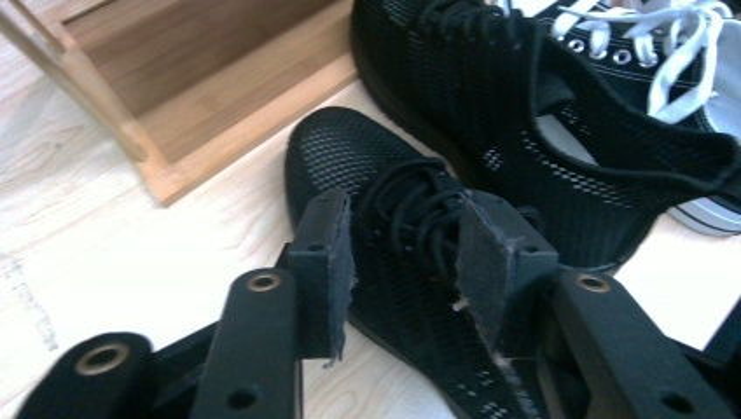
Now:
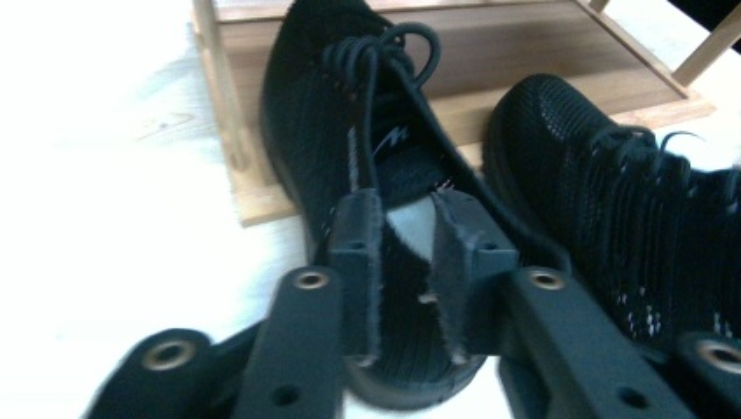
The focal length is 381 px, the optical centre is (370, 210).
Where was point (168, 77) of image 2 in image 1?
[40, 99]
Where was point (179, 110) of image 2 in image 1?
[66, 126]
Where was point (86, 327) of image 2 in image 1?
[71, 331]
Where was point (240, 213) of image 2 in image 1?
[155, 198]
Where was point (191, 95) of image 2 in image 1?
[71, 106]
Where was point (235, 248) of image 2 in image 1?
[165, 227]
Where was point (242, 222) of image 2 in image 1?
[161, 204]
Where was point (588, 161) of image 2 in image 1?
[425, 40]
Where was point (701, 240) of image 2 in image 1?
[505, 81]
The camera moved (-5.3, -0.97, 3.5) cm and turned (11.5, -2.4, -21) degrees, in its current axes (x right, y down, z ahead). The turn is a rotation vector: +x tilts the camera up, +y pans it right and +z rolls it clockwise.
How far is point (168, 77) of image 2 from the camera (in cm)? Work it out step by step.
Same point in image 1: (40, 99)
Lens distortion: small
Corrected for the turn = (40, 99) rotated by (-11.5, 2.4, 21) degrees = (128, 82)
Disparity in x = 128 - 168 = -40 px
Pixels from centre = 128 - 370 = -242 px
Depth = (focal length * move right - pixels from centre * move ahead) / disparity = (381 * (-5.3) - (-242) * 3.5) / (-40) = (-2019.3 - (-847)) / (-40) = -1172.3 / (-40) = 29.3 cm
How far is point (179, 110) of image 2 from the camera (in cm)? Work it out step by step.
Same point in image 1: (66, 126)
Lens distortion: small
Corrected for the turn = (66, 126) rotated by (-11.5, 2.4, 21) degrees = (137, 112)
Disparity in x = 137 - 179 = -42 px
Pixels from centre = 137 - 370 = -233 px
Depth = (focal length * move right - pixels from centre * move ahead) / disparity = (381 * (-5.3) - (-233) * 3.5) / (-42) = (-2019.3 - (-815.5)) / (-42) = -1203.8 / (-42) = 28.7 cm
